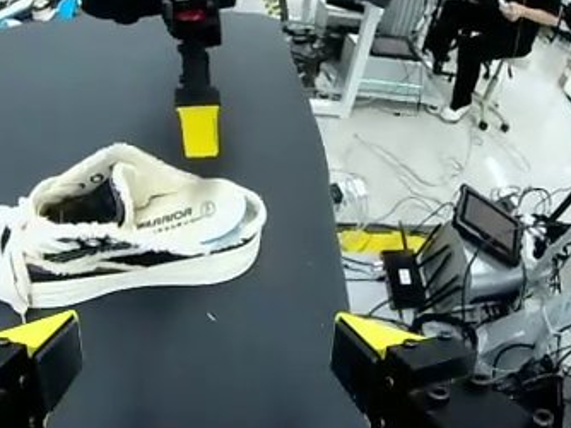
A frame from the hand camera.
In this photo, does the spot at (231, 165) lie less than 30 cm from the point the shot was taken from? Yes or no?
no
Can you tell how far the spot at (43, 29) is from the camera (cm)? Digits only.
54.8
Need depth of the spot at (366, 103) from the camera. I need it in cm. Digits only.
183.2
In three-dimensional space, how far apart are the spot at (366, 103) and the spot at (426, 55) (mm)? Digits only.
486
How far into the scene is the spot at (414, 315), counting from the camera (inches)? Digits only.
41.5
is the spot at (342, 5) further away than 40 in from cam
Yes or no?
yes
